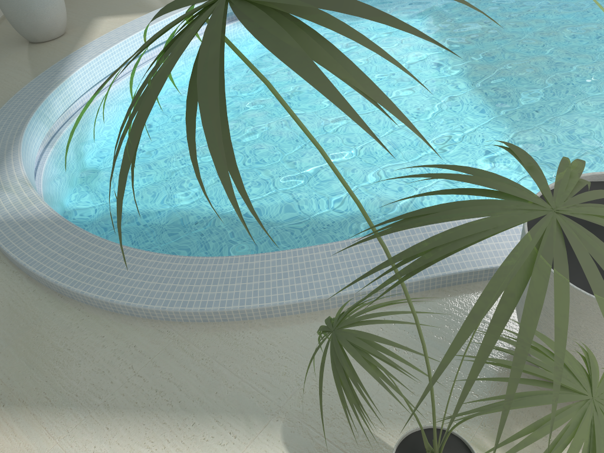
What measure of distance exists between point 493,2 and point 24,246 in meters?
5.21

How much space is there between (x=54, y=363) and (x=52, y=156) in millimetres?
2453

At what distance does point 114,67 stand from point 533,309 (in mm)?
5255

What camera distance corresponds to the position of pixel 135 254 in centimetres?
269

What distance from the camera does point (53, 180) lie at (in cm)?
397

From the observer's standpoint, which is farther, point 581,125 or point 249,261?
point 581,125

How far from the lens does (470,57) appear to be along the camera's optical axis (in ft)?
15.5

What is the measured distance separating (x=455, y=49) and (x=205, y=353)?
3.88m

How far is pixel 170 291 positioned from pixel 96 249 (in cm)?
58

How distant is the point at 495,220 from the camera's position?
0.64 metres

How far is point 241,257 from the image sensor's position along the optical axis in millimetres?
2574

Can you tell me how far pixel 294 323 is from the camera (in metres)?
2.33

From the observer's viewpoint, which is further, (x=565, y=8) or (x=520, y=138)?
(x=565, y=8)

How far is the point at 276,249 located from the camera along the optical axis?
10.1 feet

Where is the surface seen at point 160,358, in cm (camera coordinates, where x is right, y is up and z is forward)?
(-61, -57, 227)

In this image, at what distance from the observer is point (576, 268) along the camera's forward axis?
1553mm

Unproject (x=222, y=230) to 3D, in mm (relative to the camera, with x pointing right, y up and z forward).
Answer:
(-501, -28, 3278)

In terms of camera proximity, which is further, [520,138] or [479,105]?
[479,105]

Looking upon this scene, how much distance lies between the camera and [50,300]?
262 centimetres

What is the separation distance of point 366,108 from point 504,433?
294 cm

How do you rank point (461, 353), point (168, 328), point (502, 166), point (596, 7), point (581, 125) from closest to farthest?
1. point (461, 353)
2. point (168, 328)
3. point (502, 166)
4. point (581, 125)
5. point (596, 7)

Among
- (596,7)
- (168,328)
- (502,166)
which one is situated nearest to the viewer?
(168,328)

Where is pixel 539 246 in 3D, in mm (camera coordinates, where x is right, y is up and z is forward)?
(279, -23, 614)
